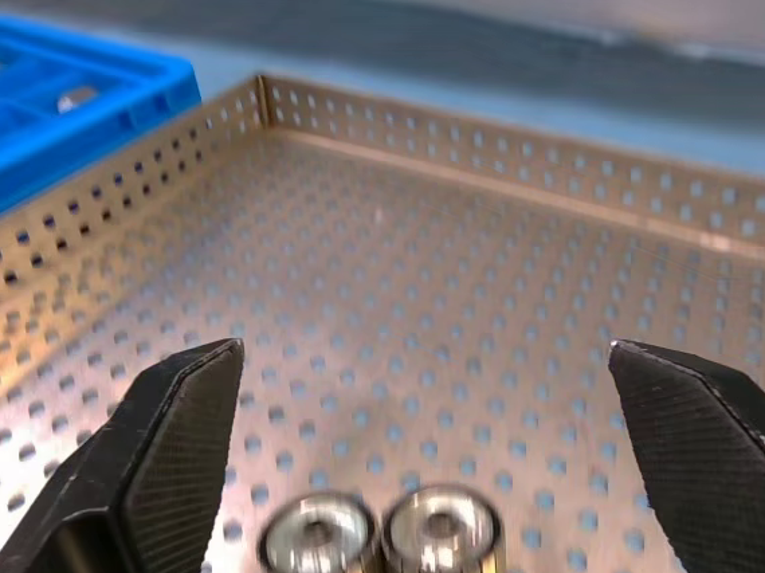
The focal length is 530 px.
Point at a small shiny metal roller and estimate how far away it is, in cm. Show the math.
Location: (443, 533)
Edge pixels: (385, 557), (503, 557)
Apparent span = 503 − 385 = 118 px
Actual span ≈ 3.5 cm
Distance = focal length × actual span ÷ apparent span = 530 × 3.5 ÷ 118 = 15.7 cm
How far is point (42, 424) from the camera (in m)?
0.215
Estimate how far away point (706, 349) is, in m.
0.226
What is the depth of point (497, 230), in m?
0.293
